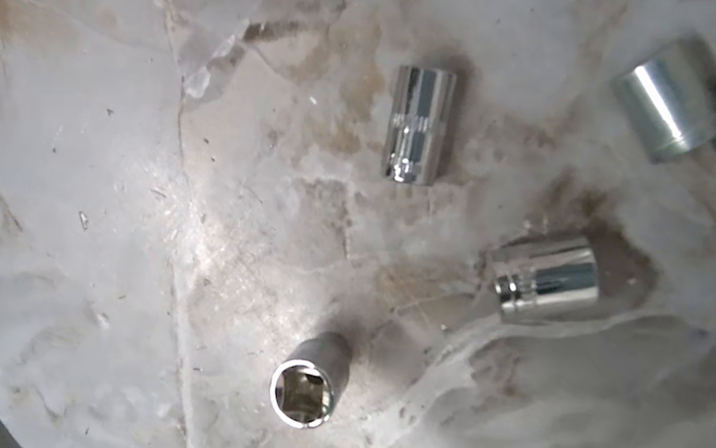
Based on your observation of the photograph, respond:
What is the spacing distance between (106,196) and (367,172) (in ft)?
0.268

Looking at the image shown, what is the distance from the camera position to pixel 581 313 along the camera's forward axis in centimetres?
13.9

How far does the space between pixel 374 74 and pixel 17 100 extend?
0.113 m

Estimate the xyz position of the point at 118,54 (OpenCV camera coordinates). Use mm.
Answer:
(-70, -45, 155)

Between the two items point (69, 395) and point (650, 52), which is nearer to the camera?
point (650, 52)

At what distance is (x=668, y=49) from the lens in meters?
0.119

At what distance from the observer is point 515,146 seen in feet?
0.454

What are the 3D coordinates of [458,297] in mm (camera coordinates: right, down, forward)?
(25, 19, 144)

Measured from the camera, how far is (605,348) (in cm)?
13.8

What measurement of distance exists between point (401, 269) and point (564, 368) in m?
0.047

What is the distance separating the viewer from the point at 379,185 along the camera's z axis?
0.475ft

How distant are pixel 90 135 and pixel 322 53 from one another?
0.247 feet

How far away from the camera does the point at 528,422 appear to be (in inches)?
5.62

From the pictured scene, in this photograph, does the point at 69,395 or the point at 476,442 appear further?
the point at 69,395

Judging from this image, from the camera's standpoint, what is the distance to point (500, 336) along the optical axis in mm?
142

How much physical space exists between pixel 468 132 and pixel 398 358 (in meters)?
0.058

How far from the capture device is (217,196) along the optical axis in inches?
6.03

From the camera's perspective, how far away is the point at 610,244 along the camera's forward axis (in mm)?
136

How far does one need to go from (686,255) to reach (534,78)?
0.052 m

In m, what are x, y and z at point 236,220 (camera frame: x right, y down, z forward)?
(-0.036, 0.000, 0.153)

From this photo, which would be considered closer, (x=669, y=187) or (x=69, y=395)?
(x=669, y=187)
